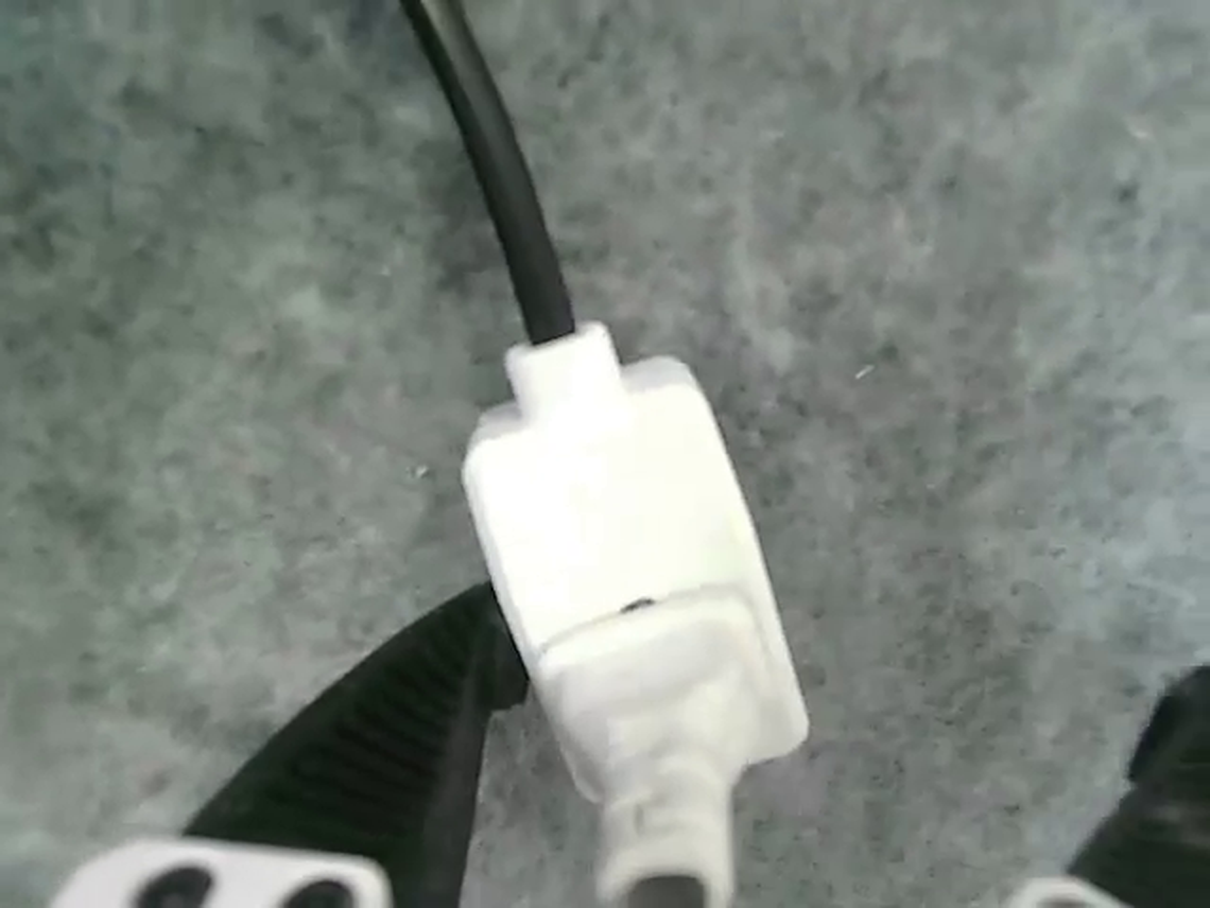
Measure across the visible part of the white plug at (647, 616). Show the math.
True span ≈ 3.0 cm
Endpoints: (524, 658), (766, 577)
Span in pixels = √((766 − 524)² + (658 − 577)²) = 255 px
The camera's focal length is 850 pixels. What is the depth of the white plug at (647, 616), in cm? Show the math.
Depth = focal length × true span ÷ span in pixels = 850 × 3.0 ÷ 255 = 10.0 cm
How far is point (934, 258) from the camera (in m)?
0.10
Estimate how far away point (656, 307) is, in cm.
9.9
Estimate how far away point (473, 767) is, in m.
0.10
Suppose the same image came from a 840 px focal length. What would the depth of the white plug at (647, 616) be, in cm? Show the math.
Depth = focal length × true span ÷ span in pixels = 840 × 3.0 ÷ 255 = 9.9 cm
